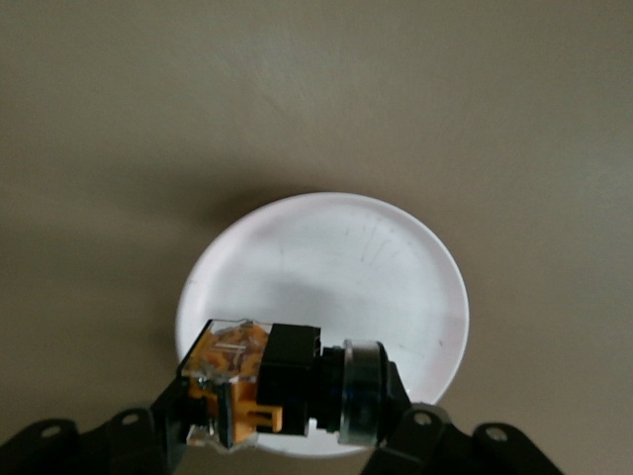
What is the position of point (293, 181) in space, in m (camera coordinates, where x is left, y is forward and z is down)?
(0.016, 0.235, -0.035)

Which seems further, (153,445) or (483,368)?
(483,368)

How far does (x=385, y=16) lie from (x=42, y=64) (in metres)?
0.19

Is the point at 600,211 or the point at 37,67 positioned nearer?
the point at 37,67

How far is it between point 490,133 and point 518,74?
37 mm

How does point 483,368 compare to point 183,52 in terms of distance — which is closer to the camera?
point 183,52

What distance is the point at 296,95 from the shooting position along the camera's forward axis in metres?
0.22

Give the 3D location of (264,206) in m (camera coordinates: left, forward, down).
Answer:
(0.031, 0.219, -0.019)

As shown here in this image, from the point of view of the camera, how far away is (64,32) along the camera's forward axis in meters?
0.20

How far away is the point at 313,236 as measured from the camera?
0.24 meters

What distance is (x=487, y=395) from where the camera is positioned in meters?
0.29

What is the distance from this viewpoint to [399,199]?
244 mm

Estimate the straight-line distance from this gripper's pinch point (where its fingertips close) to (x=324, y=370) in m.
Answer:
0.05

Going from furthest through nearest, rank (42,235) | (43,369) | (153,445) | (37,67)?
(43,369) > (42,235) > (37,67) > (153,445)

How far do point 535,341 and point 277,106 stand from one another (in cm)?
24.5

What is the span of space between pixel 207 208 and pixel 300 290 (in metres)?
0.08

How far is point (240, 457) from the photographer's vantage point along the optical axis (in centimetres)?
28.4

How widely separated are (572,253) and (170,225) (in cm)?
26.9

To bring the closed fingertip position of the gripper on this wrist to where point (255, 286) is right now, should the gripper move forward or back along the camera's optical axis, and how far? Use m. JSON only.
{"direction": "forward", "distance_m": 0.084}

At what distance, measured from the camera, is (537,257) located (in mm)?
262

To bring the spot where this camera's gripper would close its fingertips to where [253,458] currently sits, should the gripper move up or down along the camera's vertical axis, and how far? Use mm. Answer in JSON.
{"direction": "down", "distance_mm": 105}

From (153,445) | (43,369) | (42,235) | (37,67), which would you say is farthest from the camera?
(43,369)

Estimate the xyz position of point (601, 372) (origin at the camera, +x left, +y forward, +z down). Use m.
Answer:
(-0.217, 0.291, 0.102)

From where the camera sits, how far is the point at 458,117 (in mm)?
233

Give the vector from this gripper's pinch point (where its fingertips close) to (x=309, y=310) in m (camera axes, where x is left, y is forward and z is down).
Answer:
(-0.004, 0.092, -0.012)

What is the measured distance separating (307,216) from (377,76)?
9.2 centimetres

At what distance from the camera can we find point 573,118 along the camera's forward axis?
23.9 cm
